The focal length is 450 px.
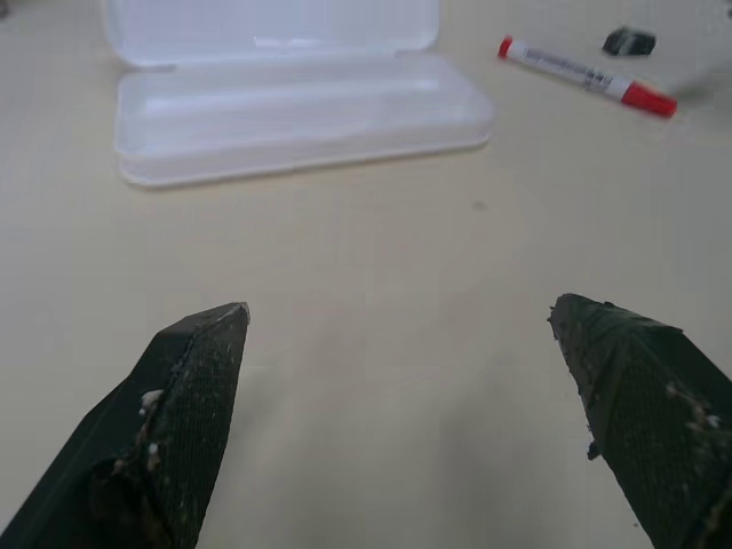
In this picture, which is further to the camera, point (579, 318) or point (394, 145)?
point (394, 145)

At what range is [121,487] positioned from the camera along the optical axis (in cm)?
5.6

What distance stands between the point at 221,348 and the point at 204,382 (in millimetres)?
10

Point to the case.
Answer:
(286, 103)

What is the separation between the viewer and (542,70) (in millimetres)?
312

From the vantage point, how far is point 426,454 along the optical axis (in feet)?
0.38

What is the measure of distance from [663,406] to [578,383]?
2.4 centimetres

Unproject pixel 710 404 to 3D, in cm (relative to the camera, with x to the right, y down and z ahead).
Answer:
(4.7, 1.7, 6.0)

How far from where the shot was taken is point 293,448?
0.371 ft

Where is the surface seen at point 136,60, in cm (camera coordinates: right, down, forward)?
(-13.3, -12.5, 25.6)

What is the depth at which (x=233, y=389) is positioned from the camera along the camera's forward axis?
3.58 inches

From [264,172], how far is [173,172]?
0.132ft

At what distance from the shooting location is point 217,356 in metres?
0.08

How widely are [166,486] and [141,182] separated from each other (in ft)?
0.56

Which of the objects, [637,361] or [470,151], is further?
[470,151]

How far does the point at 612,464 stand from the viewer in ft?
0.26

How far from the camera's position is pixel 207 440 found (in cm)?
7.4
